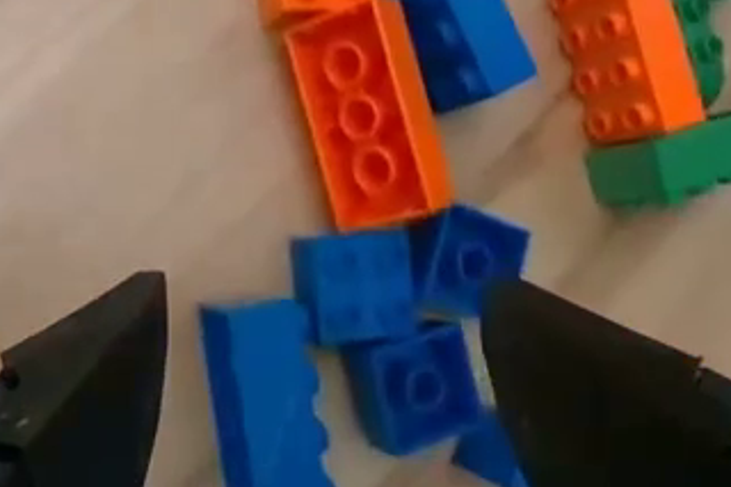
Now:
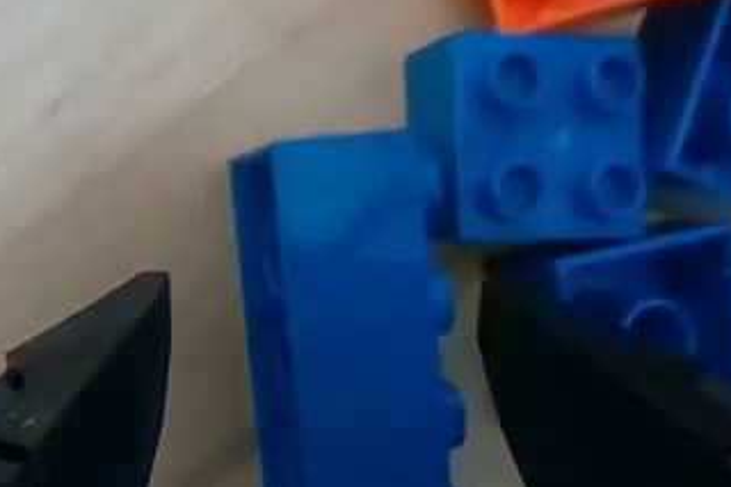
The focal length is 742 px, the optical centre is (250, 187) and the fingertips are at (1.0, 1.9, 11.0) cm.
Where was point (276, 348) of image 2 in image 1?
[232, 406]
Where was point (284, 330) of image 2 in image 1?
[235, 392]
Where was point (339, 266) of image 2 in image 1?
[262, 365]
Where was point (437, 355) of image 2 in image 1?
[311, 405]
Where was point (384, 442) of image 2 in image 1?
[289, 448]
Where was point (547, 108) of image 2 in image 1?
[363, 272]
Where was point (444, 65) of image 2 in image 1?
[309, 256]
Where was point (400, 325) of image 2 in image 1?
[291, 389]
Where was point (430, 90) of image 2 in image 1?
[303, 269]
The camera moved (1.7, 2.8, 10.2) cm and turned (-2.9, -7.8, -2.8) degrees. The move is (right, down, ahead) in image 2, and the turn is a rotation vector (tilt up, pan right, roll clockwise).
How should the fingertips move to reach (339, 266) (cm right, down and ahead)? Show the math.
Match in image 1: (262, 365)
Lens distortion: small
Corrected for the turn = (262, 365) rotated by (2.9, 7.8, 2.8) degrees = (355, 330)
Disparity in y = 330 - 266 = 64 px
Pixels from centre = 330 - 187 = 143 px
Depth = (focal length · move down - pixels from centre · move ahead) / disparity = (742 · 2.8 - 143 · 10.2) / 64 = (2077.6 - 1458.6) / 64 = 619 / 64 = 9.7 cm
Right of the camera = (x - centre x) · depth / focal length = (339 - 250) · 9.7 / 742 = 1.2 cm
Down from the camera = (y - centre y) · depth / focal length = (266 - 187) · 9.7 / 742 = 1.0 cm
Offset = (right, down, depth) - fingertips = (1.2, 1.0, 9.7) - (1.0, 1.9, 11.0) = (0.2, -0.9, -1.3) cm
Between the fingers? maybe
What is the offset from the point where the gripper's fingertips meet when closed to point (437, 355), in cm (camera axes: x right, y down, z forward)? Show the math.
Match in image 1: (311, 405)
Lens distortion: small
Corrected for the turn = (311, 405) rotated by (2.9, 7.8, 2.8) degrees = (403, 374)
Disparity in x = 403 - 437 = -34 px
Pixels from centre = 403 - 250 = 153 px
Depth = (focal length · move right - pixels from centre · move ahead) / disparity = (742 · 1.7 - 153 · 10.2) / (-34) = (1261.4 - 1560.6) / (-34) = -299.2 / (-34) = 8.8 cm
Right of the camera = (x - centre x) · depth / focal length = (437 - 250) · 8.8 / 742 = 2.2 cm
Down from the camera = (y - centre y) · depth / focal length = (355 - 187) · 8.8 / 742 = 2.0 cm
Offset = (right, down, depth) - fingertips = (2.2, 2.0, 8.8) - (1.0, 1.9, 11.0) = (1.2, 0.1, -2.2) cm
Between the fingers? yes
